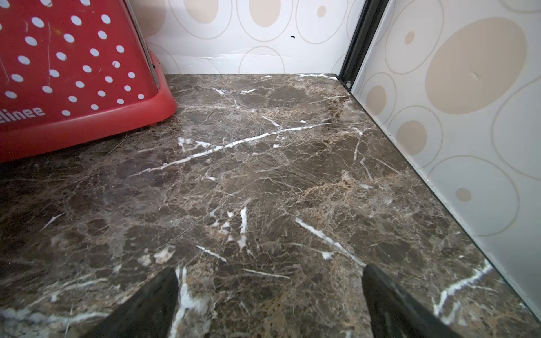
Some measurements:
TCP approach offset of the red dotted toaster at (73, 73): 14.9 cm
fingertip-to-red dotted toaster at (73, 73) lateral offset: 20.3 cm to the left
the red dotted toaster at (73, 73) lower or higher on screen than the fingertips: higher
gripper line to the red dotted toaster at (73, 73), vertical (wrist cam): 8.2 cm up
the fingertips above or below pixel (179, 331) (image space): above
